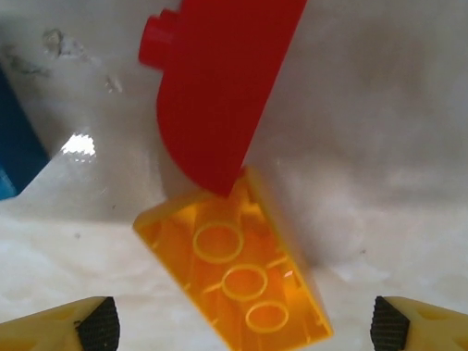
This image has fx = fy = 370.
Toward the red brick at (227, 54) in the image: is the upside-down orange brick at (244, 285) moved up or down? Up.
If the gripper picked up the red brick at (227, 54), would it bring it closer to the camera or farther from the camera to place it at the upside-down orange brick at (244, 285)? Farther.
